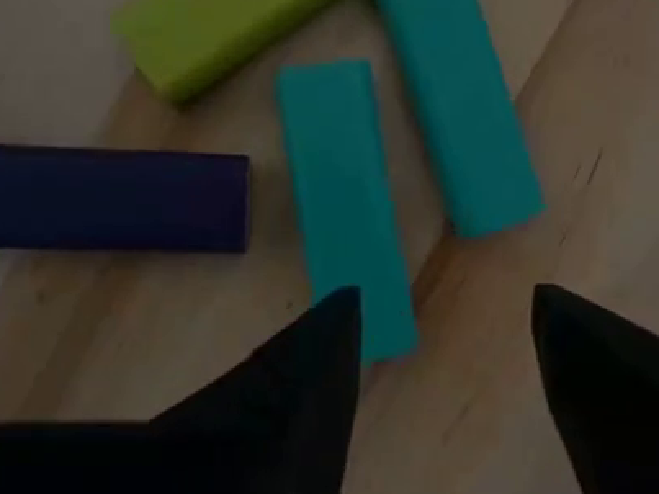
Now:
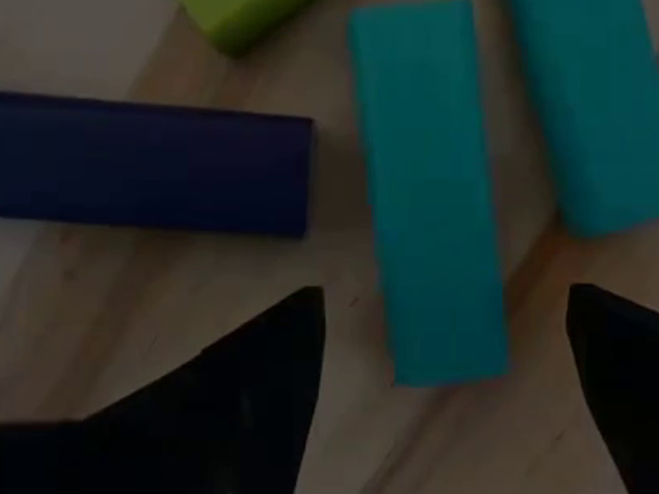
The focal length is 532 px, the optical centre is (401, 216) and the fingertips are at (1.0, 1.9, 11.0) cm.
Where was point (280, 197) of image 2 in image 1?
[223, 219]
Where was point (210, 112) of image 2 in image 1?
[163, 153]
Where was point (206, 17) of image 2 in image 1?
[160, 76]
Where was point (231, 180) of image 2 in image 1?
[183, 208]
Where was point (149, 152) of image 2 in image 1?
[114, 189]
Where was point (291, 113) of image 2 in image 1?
[230, 153]
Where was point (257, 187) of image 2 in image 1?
[204, 212]
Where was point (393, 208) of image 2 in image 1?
[314, 224]
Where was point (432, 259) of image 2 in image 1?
[348, 262]
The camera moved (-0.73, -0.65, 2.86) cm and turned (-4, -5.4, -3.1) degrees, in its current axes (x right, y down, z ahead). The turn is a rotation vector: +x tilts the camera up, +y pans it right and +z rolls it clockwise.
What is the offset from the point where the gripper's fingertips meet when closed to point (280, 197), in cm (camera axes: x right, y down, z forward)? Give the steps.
Same point in image 1: (223, 219)
Lens distortion: small
With the camera's turn undone = (223, 219) rotated by (4, 5.4, 3.1) degrees = (278, 174)
Shift in y = 174 - 197 = -23 px
Pixels from centre = 174 - 216 = -42 px
Depth = (focal length * move down - pixels from centre * move ahead) / shift = (532 * (-0.65) - (-42) * 2.86) / (-23) = (-345.8 - (-120.12)) / (-23) = -225.68 / (-23) = 9.8 cm
Right of the camera = (x - centre x) * depth / focal length = (280 - 401) * 9.8 / 532 = -2.2 cm
Down from the camera = (y - centre y) * depth / focal length = (197 - 216) * 9.8 / 532 = -0.4 cm
Offset = (right, down, depth) - fingertips = (-2.2, -0.4, 9.8) - (1.0, 1.9, 11.0) = (-3.2, -2.3, -1.2) cm
Between the fingers? no
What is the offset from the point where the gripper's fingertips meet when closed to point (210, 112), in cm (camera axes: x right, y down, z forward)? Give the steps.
Same point in image 1: (163, 153)
Lens distortion: small
With the camera's turn undone = (163, 153) rotated by (4, 5.4, 3.1) degrees = (223, 107)
Shift in x = 223 - 210 = 13 px
Pixels from centre = 223 - 401 = -178 px
Depth = (focal length * move right - pixels from centre * move ahead) / shift = (532 * (-0.73) - (-178) * 2.86) / 13 = (-388.36 - (-509.08)) / 13 = 120.72 / 13 = 9.3 cm
Right of the camera = (x - centre x) * depth / focal length = (210 - 401) * 9.3 / 532 = -3.3 cm
Down from the camera = (y - centre y) * depth / focal length = (112 - 216) * 9.3 / 532 = -1.8 cm
Offset = (right, down, depth) - fingertips = (-3.3, -1.8, 9.3) - (1.0, 1.9, 11.0) = (-4.3, -3.7, -1.7) cm
Between the fingers? no
